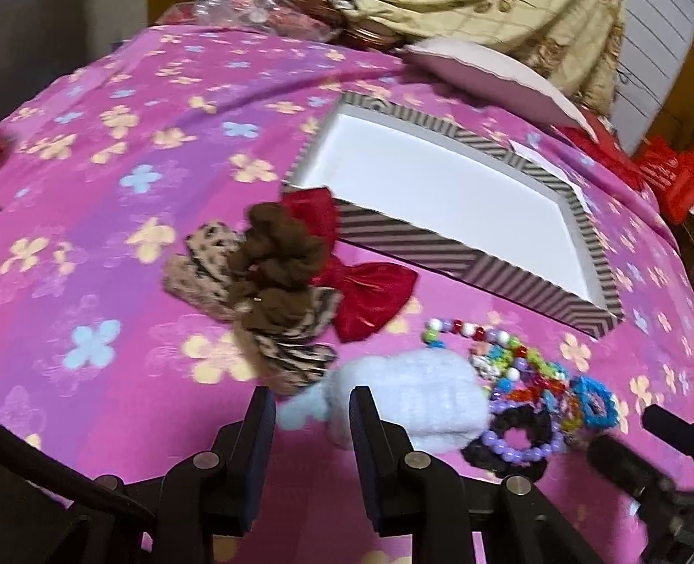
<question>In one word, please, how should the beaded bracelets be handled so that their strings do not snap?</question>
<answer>Gently</answer>
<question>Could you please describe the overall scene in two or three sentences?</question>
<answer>A pink and purple floral cloth is spread over a wide surface, with an empty white box with striped sides resting on it. In front of the box are a group of scrunchies, a red bow, a fluffy pale item and a pile of colourful beaded bracelets. A cushion and some draped fabric can be seen in the background.</answer>
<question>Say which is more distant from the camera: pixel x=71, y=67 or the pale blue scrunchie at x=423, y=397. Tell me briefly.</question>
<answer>That's pixel x=71, y=67.</answer>
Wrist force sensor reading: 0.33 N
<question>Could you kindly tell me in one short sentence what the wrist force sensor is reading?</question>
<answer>The wrist force sensor reads 0.33 N.</answer>
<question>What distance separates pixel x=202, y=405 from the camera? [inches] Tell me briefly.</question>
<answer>Depth: 6.4 inches.</answer>
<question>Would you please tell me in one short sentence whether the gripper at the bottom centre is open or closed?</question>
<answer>The gripper is open.</answer>
